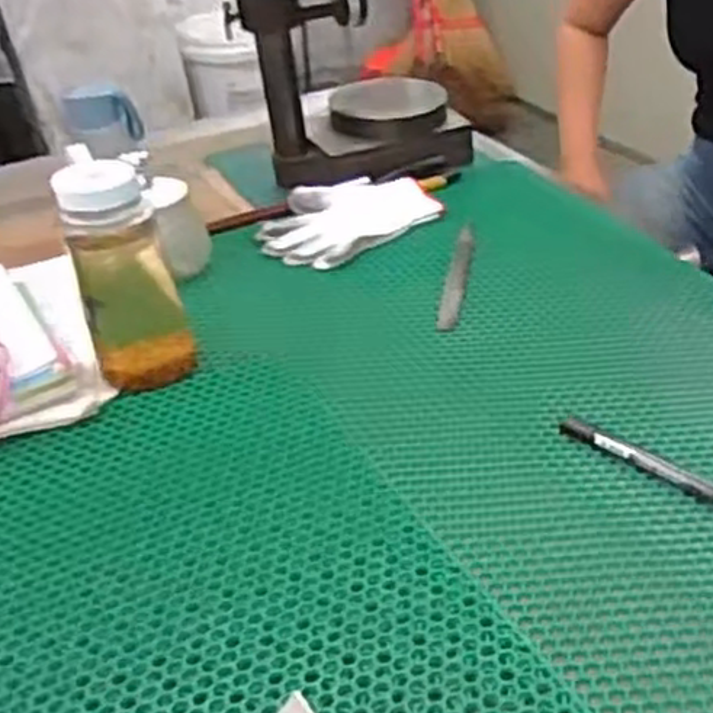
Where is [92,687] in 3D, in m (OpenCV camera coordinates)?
(-0.148, 0.192, 0.555)

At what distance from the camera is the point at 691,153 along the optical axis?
1280mm

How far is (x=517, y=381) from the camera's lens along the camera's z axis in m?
0.77

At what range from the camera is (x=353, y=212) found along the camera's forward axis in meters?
1.05

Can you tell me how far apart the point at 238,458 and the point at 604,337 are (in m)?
0.33

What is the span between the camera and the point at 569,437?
697mm

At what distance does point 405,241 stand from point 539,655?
57.7cm

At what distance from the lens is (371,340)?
86.3 cm

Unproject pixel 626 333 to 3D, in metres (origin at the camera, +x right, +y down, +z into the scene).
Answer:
(0.244, -0.020, 0.816)

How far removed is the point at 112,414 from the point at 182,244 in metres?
0.24

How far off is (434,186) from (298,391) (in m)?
0.41

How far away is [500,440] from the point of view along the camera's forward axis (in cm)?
70.8

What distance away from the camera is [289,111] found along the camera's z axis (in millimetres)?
1130

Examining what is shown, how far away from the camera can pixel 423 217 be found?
1049 mm

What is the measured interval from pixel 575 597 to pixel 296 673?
0.17m

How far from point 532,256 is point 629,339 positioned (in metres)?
0.18

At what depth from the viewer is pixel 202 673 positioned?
21.62 inches

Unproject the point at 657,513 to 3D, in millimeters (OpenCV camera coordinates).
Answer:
(209, 109, 617)
